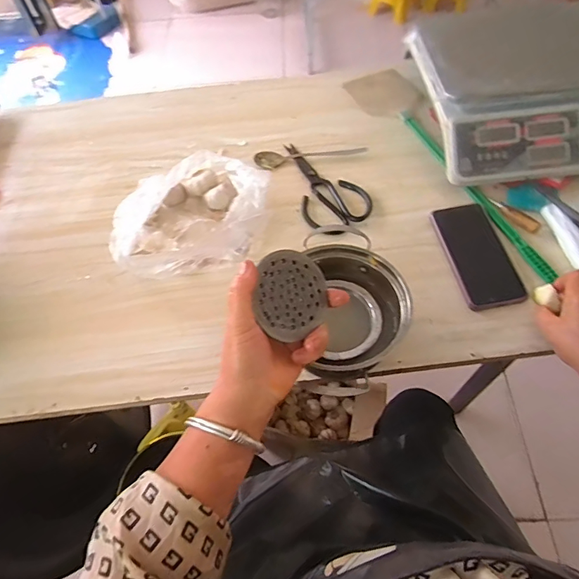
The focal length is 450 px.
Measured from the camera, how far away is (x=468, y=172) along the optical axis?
2.106 feet

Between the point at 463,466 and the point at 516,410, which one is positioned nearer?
the point at 463,466

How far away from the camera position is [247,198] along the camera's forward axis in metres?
0.610

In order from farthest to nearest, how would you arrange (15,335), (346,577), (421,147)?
(421,147)
(15,335)
(346,577)

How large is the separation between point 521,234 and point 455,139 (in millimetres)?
167

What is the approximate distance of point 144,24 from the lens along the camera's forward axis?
7.987 feet

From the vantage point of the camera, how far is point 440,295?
586 mm

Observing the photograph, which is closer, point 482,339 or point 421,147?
point 482,339

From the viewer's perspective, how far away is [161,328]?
1.942 feet

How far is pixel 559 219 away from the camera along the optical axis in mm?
618

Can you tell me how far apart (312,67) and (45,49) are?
1.344 meters

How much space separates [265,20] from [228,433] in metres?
2.544

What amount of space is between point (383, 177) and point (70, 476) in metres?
0.845

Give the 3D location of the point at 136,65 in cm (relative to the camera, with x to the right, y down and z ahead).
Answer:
(-70.4, -103.3, 206.5)

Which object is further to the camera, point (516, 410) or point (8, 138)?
point (516, 410)

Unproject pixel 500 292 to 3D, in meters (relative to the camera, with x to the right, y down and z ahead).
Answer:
(0.270, 0.003, 0.571)

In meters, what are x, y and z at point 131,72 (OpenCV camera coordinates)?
(-0.722, -0.993, 2.051)

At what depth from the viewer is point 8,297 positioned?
0.627 m

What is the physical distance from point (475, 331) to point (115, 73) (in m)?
2.131

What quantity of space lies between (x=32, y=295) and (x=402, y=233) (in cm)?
52.7

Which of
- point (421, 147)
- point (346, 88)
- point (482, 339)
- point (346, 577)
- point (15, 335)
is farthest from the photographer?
point (346, 88)

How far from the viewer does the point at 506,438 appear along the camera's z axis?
1185mm

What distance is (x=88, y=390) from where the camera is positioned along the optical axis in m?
0.551
